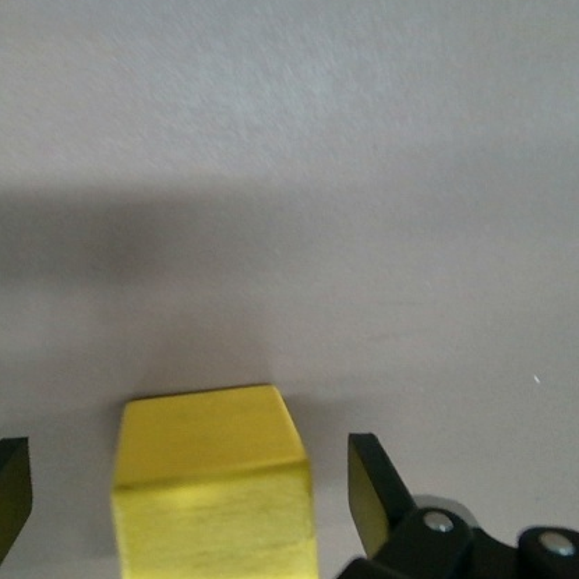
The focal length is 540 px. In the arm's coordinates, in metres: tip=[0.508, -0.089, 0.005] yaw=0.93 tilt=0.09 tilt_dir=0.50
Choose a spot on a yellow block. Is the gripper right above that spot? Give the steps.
Yellow block: at (211, 482)
Where the gripper would land: (189, 445)
Offset right in the image ≈ 0.005 m
Offset up in the image ≈ 0.009 m (as if seen from straight overhead; perspective puts the point's pixel below the landing spot)
Image right, in the arm's axes = (cos(yaw), sin(yaw)) = (cos(0.93), sin(0.93)) = (0.598, 0.802)
Image up, in the arm's axes = (-sin(yaw), cos(yaw)) = (-0.802, 0.598)
Move = offset right × image right + offset up × image up = 0.005 × (0.598, 0.802) + 0.009 × (-0.802, 0.598) = (-0.004, 0.009) m
New position = tip + move = (0.508, -0.089) + (-0.004, 0.009) = (0.504, -0.080) m
Distance to move = √((-0.004)² + 0.009²) = 0.010 m
Lined up (within 0.02 m)? 0.010 < 0.02, so yes
